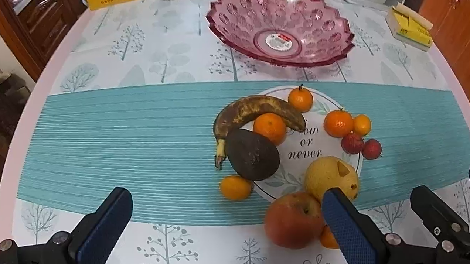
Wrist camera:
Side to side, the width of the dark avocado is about 69 mm.
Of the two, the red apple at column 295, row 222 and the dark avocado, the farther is the dark avocado.
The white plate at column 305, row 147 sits 316 mm from the camera.
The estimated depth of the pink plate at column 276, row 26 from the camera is 459 mm.
